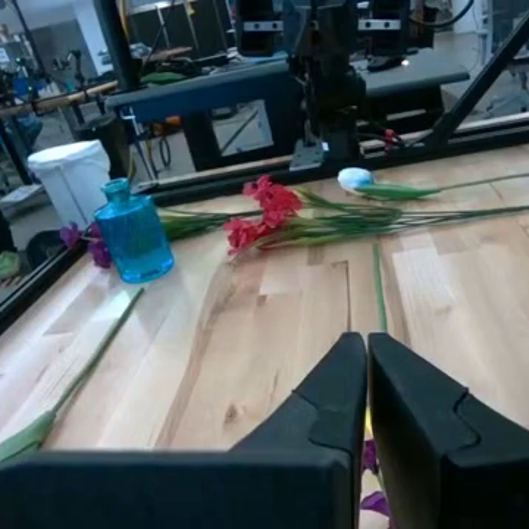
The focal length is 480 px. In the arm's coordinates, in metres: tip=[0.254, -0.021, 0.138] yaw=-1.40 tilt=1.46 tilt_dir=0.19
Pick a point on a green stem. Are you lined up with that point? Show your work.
Green stem: at (75, 384)
Spot straight below the gripper: below the picture
Error right in the picture ≈ -0.241 m
Error up in the picture ≈ 0.210 m
Picture right, in the arm's axes = (cos(yaw), sin(yaw)) = (cos(-1.40), sin(-1.40)) = (0.170, -0.985)
Picture up, in the arm's axes = (-sin(yaw), cos(yaw)) = (0.985, 0.170)
Move = error right * picture right + error up * picture up = -0.241 * (0.170, -0.985) + 0.210 * (0.985, 0.170) = (0.166, 0.273) m
New position = tip + move = (0.254, -0.021) + (0.166, 0.273) = (0.420, 0.252) m
Distance to move = sqrt(0.166^2 + 0.273^2) = 0.320 m
Lined up (within 0.02 m)? 0.320 >= 0.02, so no
